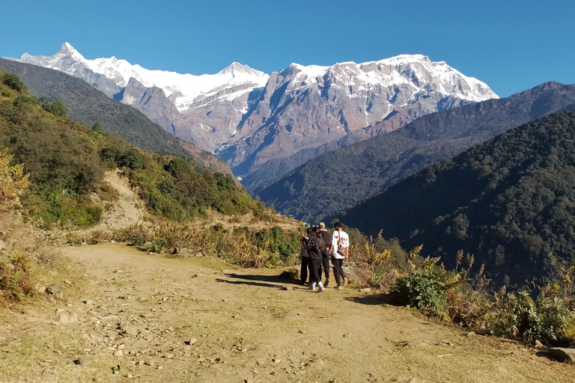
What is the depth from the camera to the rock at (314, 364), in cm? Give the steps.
Opposite edges: (305, 364), (324, 364)
Real span across the line of sight ~ 24.4 cm
Span in the image = 324 - 305 = 19 px
Focal length ~ 380 px
Depth = focal length * real span / span in the image = 380 * 24.4 / 19 = 488.0 cm
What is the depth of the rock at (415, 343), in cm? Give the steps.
Opposite edges: (403, 344), (428, 344)
Real span across the line of sight ~ 38.2 cm
Span in the image = 428 - 403 = 25 px
Depth = focal length * real span / span in the image = 380 * 38.2 / 25 = 580.6 cm
